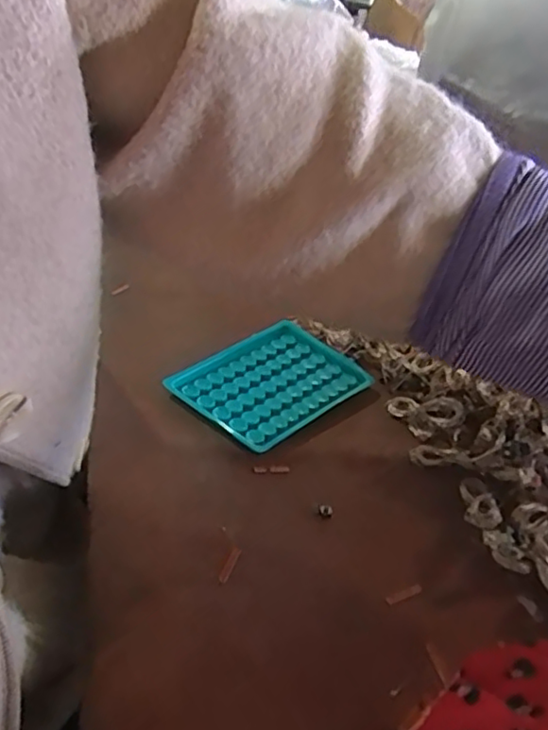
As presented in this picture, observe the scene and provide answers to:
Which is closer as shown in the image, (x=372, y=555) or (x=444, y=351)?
(x=444, y=351)

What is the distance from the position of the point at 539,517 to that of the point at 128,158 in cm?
29.4

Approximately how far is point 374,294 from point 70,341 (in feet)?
0.471

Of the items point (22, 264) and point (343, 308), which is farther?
point (343, 308)

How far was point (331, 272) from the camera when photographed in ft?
0.943

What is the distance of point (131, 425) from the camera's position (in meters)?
0.399

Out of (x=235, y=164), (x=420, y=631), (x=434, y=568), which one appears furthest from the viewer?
(x=434, y=568)

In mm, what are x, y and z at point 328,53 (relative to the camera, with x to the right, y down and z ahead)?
(23, -129, 260)

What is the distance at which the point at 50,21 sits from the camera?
21.6 centimetres

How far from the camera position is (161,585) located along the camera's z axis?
29.8 cm

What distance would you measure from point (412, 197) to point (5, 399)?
19.3 centimetres

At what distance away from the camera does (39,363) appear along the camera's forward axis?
273 millimetres

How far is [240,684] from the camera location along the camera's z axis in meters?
0.259

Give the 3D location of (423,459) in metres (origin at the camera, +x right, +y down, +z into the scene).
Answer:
(0.099, 0.063, 0.407)

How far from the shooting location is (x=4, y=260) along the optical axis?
0.237m

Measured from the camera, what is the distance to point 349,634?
28.7cm

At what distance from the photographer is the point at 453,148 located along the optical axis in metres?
0.269

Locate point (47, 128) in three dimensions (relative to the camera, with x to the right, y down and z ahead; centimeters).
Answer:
(-8.4, -8.7, 22.9)

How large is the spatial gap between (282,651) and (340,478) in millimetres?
130

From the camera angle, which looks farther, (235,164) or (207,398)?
(207,398)

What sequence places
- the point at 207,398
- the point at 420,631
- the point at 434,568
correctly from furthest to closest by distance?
the point at 207,398
the point at 434,568
the point at 420,631

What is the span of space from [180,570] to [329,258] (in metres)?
0.170

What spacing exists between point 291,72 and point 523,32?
1.470 ft
